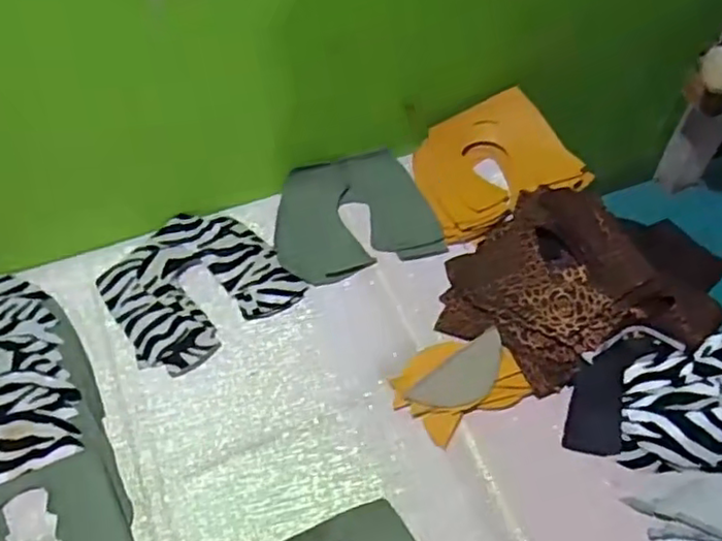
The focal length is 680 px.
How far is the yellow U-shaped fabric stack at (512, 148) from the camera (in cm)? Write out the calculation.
Edges: (426, 200), (556, 134)
Physical size ≈ 15.7 cm
Apparent size = √((556 - 426)² + (200 - 134)²) = 146 px
Distance = focal length · physical size / apparent size = 680 · 15.7 / 146 = 73.1 cm
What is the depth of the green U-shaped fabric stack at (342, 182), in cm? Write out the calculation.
Edges: (274, 245), (428, 203)
Physical size ≈ 17.1 cm
Apparent size = √((428 - 274)² + (245 - 203)²) = 160 px
Distance = focal length · physical size / apparent size = 680 · 17.1 / 160 = 72.7 cm
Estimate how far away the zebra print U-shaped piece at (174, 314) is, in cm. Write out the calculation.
Edges: (126, 337), (270, 245)
Physical size ≈ 16.9 cm
Apparent size = √((270 - 126)² + (337 - 245)²) = 171 px
Distance = focal length · physical size / apparent size = 680 · 16.9 / 171 = 67.2 cm
